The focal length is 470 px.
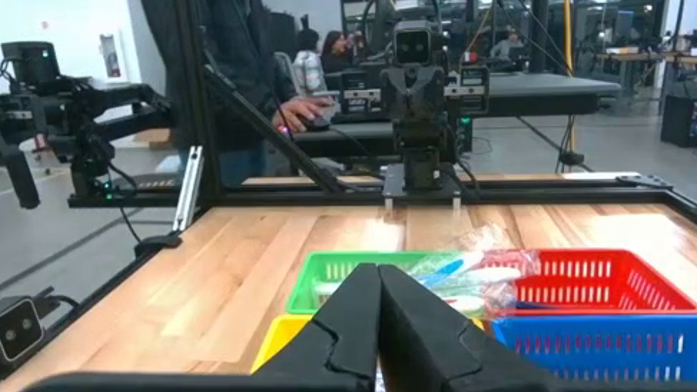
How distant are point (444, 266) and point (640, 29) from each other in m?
4.979

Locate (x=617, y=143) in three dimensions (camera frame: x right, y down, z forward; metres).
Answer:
(2.404, -0.465, 4.176)

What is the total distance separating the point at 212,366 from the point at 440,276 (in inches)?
8.06

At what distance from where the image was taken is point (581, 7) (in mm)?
4286

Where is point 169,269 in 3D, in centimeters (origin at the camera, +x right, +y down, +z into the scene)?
(-22.3, 9.2, 57.0)

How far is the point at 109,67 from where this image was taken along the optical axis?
13.702ft

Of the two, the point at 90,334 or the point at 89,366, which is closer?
the point at 89,366

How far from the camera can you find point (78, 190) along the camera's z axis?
0.819 meters

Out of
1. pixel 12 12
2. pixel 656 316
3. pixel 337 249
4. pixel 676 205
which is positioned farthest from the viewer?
pixel 12 12

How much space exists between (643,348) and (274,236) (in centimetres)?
46.2

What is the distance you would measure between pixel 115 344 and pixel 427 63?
463 millimetres

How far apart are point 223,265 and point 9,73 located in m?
0.488

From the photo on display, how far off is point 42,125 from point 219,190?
0.283 metres

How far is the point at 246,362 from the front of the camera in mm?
390

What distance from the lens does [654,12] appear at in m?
4.211

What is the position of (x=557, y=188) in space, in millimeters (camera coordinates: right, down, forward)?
(338, -12, 755)

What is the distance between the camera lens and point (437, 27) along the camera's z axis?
602mm

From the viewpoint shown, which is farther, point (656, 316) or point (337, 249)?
point (337, 249)

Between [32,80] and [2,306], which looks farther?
[32,80]

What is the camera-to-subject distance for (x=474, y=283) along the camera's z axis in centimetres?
35.9

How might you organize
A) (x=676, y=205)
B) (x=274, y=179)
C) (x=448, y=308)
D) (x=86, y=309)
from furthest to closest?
1. (x=274, y=179)
2. (x=676, y=205)
3. (x=86, y=309)
4. (x=448, y=308)

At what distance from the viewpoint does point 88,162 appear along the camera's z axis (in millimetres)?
810

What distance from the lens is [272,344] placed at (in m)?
0.323
